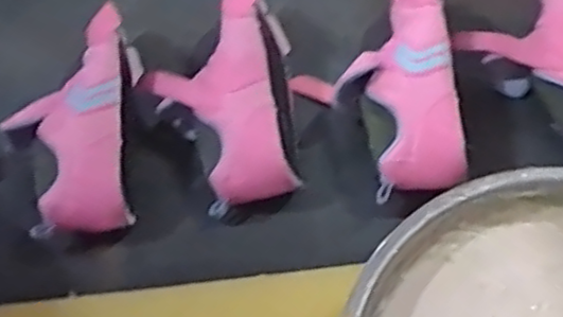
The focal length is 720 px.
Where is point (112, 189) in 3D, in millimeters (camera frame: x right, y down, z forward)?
(-161, 29, 701)

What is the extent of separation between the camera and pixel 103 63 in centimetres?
76.4

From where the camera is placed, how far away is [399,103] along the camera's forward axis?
2.313 feet

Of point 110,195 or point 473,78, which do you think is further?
point 473,78

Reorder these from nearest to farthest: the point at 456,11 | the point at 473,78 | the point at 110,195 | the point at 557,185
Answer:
the point at 557,185 → the point at 110,195 → the point at 473,78 → the point at 456,11

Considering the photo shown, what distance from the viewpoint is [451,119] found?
2.190ft

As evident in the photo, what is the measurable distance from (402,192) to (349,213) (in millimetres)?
58

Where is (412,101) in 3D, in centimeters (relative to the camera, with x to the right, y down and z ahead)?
(12.6, -5.5, 68.7)

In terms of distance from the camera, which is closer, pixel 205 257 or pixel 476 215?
pixel 476 215

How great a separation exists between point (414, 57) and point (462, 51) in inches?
2.84

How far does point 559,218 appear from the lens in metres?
0.586

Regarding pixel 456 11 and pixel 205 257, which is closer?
pixel 205 257

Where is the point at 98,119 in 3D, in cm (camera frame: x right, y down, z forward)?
(-18.1, -3.9, 72.5)

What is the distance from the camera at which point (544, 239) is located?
0.576m

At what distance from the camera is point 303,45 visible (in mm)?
878

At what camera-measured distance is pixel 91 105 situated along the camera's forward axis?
29.77 inches

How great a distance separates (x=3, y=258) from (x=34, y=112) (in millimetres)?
151

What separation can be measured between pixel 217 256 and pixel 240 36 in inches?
9.12

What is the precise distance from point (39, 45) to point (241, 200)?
47.7cm

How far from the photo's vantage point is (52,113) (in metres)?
0.759

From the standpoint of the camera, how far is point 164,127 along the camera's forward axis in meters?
0.823

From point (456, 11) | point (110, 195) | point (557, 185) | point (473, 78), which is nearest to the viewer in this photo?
point (557, 185)

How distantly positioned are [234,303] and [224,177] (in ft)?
0.448
